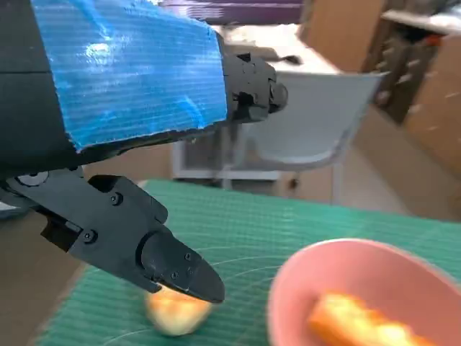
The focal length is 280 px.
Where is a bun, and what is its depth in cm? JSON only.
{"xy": [176, 313], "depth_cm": 27.9}
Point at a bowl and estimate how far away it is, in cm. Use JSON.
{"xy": [324, 277], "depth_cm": 30.2}
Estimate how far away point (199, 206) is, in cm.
47.8
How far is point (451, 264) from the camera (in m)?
0.414
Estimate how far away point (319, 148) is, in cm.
110.1
